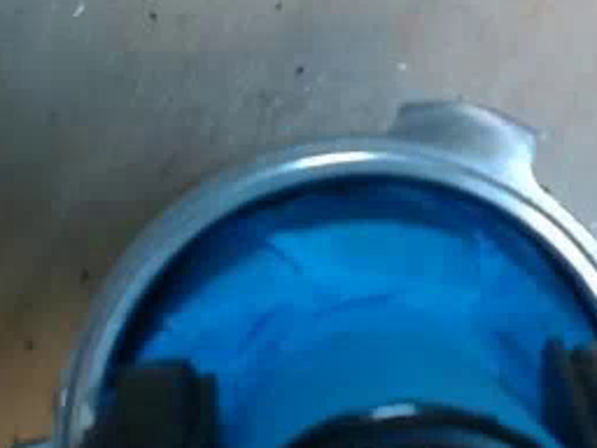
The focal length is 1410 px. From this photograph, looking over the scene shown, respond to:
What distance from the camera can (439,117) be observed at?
152 mm

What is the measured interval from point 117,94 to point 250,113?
1.6 centimetres

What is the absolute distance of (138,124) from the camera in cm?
16.7

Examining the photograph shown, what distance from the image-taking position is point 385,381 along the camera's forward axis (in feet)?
0.32

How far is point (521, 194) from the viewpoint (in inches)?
5.69

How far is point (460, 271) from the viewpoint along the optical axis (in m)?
0.14

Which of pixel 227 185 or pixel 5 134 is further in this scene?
pixel 5 134

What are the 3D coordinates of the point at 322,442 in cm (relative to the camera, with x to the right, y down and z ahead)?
(0.2, 1.3, 8.8)

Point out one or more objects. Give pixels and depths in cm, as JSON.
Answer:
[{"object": "metal holder", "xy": [269, 178], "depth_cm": 13.9}]

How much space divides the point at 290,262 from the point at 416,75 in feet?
0.15

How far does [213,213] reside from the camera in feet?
0.46

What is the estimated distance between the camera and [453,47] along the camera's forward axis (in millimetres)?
172

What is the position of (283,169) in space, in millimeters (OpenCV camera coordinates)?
(-1, -5, 139)

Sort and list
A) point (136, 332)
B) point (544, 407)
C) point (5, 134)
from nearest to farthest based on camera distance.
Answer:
point (544, 407)
point (136, 332)
point (5, 134)

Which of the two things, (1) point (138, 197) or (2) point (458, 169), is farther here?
(1) point (138, 197)

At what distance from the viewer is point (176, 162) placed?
0.17 meters

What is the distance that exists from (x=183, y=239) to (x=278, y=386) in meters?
0.04
